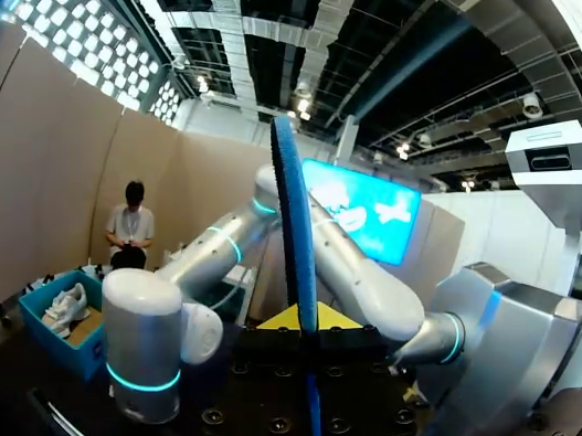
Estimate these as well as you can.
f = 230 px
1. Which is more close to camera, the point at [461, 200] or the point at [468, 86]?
Pretty sure it's the point at [461, 200].
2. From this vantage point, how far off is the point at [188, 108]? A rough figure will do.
Close to 7.3 metres.
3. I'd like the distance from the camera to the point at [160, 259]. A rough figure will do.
About 2.4 metres from the camera.
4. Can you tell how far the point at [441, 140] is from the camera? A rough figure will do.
I'd say 5.5 metres.
